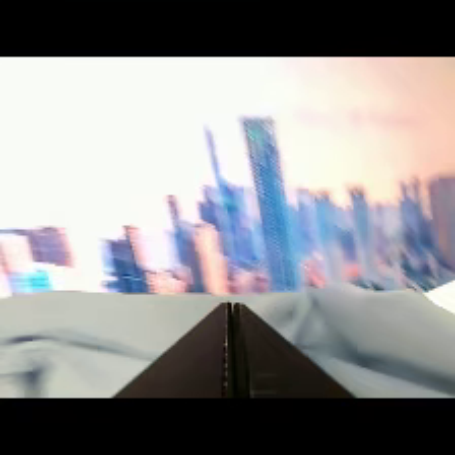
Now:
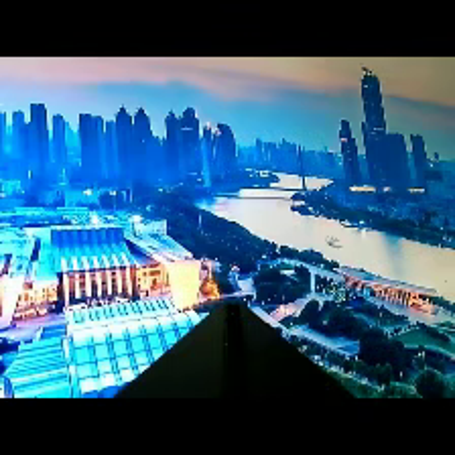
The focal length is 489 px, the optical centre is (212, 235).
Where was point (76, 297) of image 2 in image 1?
out of view
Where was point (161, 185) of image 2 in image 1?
out of view
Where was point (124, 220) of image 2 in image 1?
out of view
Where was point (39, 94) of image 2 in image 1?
out of view
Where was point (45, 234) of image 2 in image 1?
out of view
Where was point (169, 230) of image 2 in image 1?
out of view
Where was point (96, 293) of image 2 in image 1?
out of view
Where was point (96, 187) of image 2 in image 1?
out of view
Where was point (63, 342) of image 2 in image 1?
out of view
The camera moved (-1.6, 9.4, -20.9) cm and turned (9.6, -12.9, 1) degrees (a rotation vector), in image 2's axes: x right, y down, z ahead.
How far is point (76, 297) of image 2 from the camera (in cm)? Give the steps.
Match in image 1: out of view, so can't triangulate
Depth ≈ 45.6 cm
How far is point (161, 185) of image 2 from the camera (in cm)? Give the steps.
Match in image 1: out of view, so can't triangulate
Depth ≈ 52.4 cm
